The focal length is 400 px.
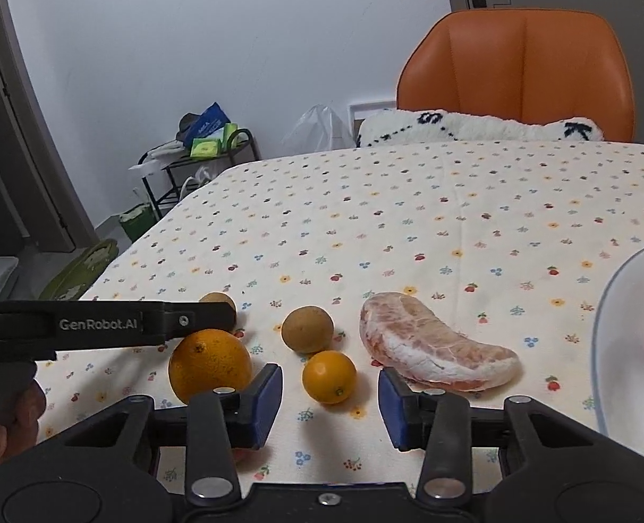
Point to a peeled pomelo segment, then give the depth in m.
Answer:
(435,348), 0.170 m

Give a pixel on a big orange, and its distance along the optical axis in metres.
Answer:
[210, 365], 0.179 metres

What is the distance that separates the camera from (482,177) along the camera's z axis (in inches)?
13.50

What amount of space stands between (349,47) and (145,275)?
1.518 meters

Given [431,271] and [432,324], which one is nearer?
[432,324]

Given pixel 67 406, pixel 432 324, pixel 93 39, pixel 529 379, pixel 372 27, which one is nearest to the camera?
pixel 529 379

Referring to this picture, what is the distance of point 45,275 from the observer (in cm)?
236.6

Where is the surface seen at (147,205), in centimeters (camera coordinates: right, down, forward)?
(-98.6, -32.2, 208.0)

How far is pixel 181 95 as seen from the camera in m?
1.870

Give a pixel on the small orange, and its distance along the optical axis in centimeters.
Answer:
(330, 376), 17.2 centimeters

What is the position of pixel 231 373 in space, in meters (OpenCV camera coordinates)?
(-0.044, 0.053, 0.183)

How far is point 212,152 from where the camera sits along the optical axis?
175.3 centimetres

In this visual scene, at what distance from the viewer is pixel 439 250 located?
0.262 m

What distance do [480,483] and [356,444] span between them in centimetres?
5.8

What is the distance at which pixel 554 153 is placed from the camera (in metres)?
0.358

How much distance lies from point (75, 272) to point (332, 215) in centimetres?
247.6

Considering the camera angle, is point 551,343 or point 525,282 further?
point 525,282

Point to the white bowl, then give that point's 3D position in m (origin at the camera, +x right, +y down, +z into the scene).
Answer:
(637, 406), at (0.134, 0.060, 0.120)

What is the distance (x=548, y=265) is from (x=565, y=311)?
4.3 centimetres

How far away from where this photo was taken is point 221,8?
153.5cm

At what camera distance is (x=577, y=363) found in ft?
0.522
